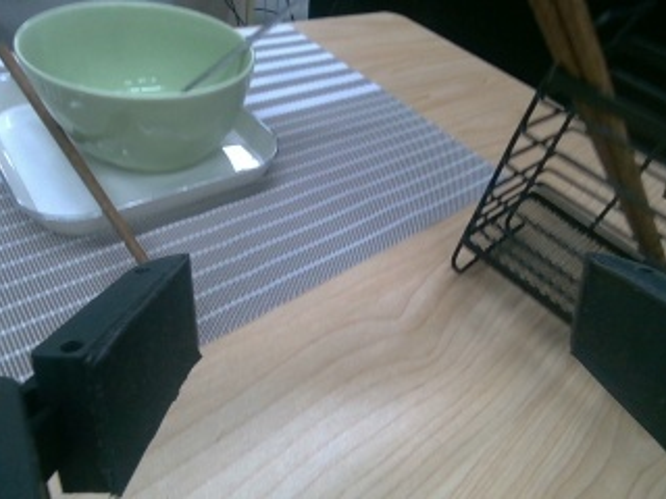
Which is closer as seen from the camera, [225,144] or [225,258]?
[225,258]

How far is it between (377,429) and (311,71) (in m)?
0.33

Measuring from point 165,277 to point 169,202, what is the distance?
18.5 cm

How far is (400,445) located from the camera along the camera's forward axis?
0.19 meters

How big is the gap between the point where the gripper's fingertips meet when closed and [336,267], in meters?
0.14

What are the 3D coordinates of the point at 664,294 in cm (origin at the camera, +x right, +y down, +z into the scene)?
(5.2, 0.7, 7.0)

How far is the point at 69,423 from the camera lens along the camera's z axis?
6.2cm

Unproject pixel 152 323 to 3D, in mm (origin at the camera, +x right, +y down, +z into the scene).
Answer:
(-30, 12, 75)

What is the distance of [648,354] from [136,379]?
0.08 meters

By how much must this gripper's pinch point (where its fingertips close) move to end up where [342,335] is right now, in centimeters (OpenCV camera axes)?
(-0.6, 3.5, 11.1)

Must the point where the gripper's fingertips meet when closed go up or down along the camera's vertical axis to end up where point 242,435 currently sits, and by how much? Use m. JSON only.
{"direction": "down", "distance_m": 0.068}

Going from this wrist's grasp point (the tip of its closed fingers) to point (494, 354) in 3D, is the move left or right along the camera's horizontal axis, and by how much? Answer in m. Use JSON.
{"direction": "right", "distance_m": 0.074}

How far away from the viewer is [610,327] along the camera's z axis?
0.08m

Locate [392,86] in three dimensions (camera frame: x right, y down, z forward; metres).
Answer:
(0.056, -0.156, 0.429)

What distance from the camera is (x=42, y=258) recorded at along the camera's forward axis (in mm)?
224

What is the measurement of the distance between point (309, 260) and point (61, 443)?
194mm

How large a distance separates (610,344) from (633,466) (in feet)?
0.57

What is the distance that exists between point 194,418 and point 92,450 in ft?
0.43

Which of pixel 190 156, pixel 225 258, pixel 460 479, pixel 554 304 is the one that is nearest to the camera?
pixel 460 479

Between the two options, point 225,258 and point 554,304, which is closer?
point 554,304

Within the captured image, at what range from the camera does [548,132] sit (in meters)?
0.42

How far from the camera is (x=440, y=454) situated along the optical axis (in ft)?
0.63

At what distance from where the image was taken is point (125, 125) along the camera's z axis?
0.23 m

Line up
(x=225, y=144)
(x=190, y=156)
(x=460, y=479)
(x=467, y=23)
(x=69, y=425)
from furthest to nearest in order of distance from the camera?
(x=467, y=23) > (x=225, y=144) > (x=190, y=156) > (x=460, y=479) > (x=69, y=425)

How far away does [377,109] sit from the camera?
39.1cm

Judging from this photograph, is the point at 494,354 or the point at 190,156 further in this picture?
the point at 190,156

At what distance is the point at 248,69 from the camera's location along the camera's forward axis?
254 millimetres
